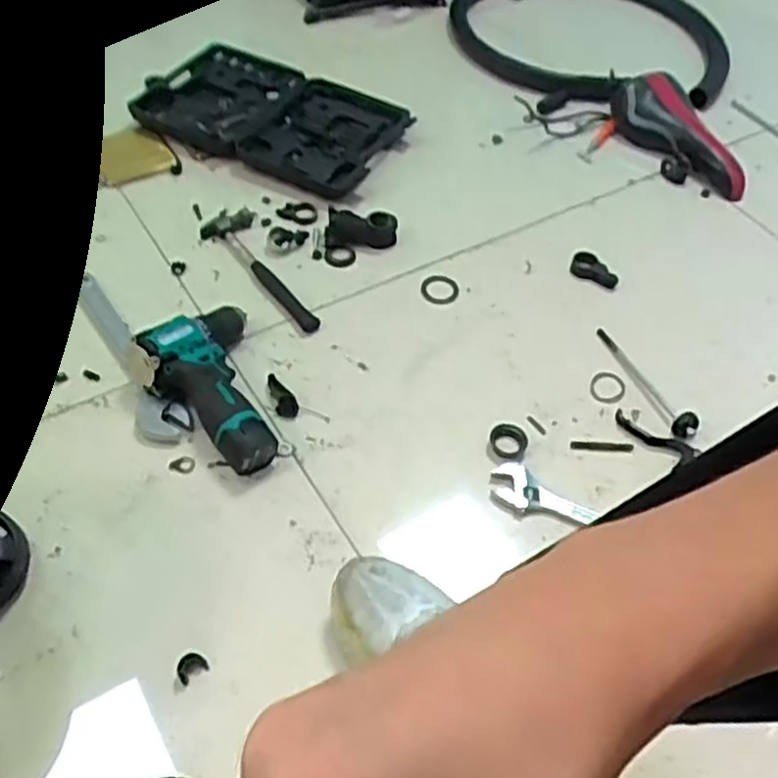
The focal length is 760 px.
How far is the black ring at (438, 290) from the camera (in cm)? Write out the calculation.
Edges: (420, 290), (459, 290)
Physical size ≈ 5.1 cm
Size in pixels = 459 - 420 = 39 px
Distance = focal length * physical size / size in pixels = 760 * 5.1 / 39 = 99.4 cm
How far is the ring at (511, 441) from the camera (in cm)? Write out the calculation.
Edges: (488, 441), (528, 441)
Physical size ≈ 4.5 cm
Size in pixels = 528 - 488 = 40 px
Distance = focal length * physical size / size in pixels = 760 * 4.5 / 40 = 85.5 cm
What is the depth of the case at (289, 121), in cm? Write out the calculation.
Edges: (148, 78), (372, 158)
Physical size ≈ 35.9 cm
Size in pixels = sqrt((372 - 148)^2 + (158 - 78)^2) = 238 px
Distance = focal length * physical size / size in pixels = 760 * 35.9 / 238 = 114.6 cm
